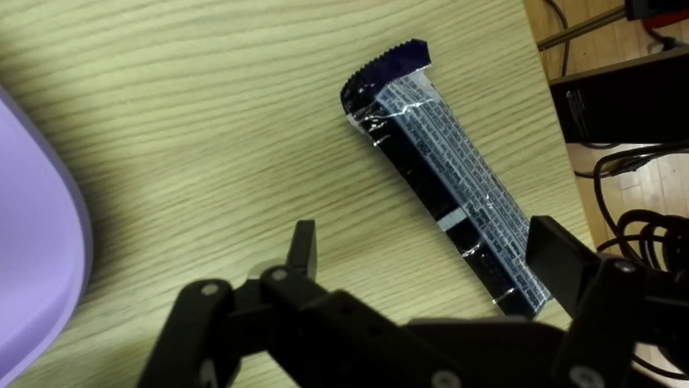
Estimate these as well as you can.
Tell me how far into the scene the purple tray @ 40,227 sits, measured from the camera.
approximately 0.175 m
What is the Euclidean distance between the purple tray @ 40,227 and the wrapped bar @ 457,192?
approximately 0.188 m
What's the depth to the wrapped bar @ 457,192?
approximately 0.183 m
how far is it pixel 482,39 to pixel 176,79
approximately 0.147 m
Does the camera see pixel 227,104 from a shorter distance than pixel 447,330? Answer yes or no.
no
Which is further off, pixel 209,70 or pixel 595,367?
pixel 209,70
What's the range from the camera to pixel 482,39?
approximately 0.194 m
